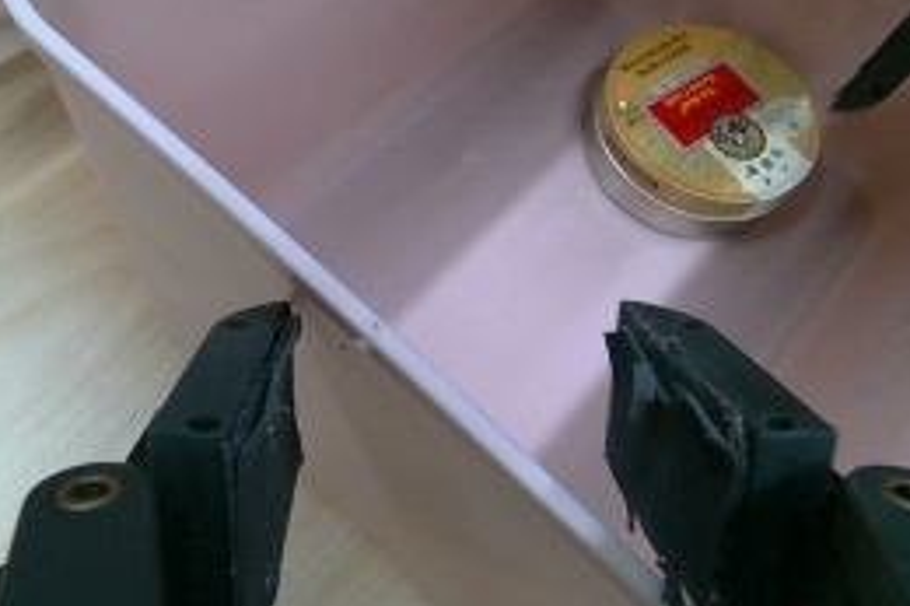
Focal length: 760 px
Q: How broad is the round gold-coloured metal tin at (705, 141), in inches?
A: Roughly 2.7 in.
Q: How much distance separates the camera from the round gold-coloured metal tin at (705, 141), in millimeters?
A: Roughly 232 mm.
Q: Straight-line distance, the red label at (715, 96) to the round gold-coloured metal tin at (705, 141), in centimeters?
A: Roughly 1.8 cm.
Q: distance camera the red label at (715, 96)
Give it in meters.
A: Roughly 0.238 m.
